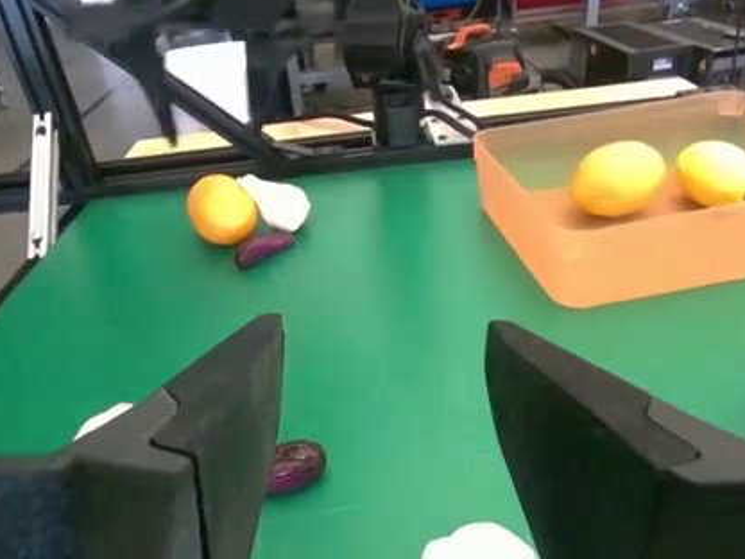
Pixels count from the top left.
If the round orange fruit near (x=219, y=201) were put where the purple eggplant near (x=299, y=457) is and the purple eggplant where the round orange fruit near (x=219, y=201) is, would the purple eggplant be moving toward the camera? -> no
If the image is revealed gradually from the bottom up, which of the purple eggplant or the round orange fruit near (x=219, y=201) appears first? -> the purple eggplant
If someone wrongly assumed the round orange fruit near (x=219, y=201) and the purple eggplant were equally far from the camera, would they underestimate or overestimate how big the round orange fruit near (x=219, y=201) is compared with the purple eggplant? -> underestimate
Starting a slow downward pan at the top of the picture, which would a viewer see before the other: the round orange fruit near (x=219, y=201) or the purple eggplant? -> the round orange fruit
